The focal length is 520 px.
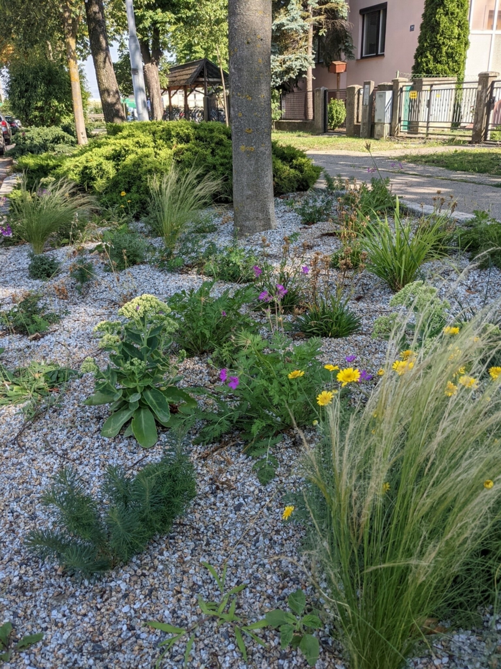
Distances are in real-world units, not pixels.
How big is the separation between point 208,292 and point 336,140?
597 inches

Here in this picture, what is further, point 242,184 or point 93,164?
point 93,164

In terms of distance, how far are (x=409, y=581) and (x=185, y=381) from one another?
1815 millimetres

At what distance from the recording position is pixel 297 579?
5.64 ft

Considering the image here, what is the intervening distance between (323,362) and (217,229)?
3264 millimetres

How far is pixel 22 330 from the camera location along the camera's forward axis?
146 inches

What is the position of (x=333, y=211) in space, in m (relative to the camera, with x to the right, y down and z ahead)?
(0.94, -1.39, 5.88)

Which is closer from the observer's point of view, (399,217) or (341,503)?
(341,503)

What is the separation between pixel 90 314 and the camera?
12.8 feet

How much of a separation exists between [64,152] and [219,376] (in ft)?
37.8

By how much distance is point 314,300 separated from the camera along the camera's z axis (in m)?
3.23

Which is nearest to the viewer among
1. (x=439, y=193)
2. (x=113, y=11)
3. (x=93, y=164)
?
(x=439, y=193)

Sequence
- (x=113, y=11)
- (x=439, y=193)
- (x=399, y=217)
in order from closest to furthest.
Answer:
1. (x=439, y=193)
2. (x=399, y=217)
3. (x=113, y=11)

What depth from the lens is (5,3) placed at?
1196 cm

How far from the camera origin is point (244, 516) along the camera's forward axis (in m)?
2.01

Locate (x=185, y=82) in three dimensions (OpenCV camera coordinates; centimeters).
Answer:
(-281, -1084, 2239)

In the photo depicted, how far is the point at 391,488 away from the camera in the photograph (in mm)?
1563

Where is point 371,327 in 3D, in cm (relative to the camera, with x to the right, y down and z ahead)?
(77, -4, 330)

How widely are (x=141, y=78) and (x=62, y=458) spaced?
1260cm

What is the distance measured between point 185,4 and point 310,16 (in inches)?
226

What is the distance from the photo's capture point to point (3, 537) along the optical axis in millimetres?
2014

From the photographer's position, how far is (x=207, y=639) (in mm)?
1562
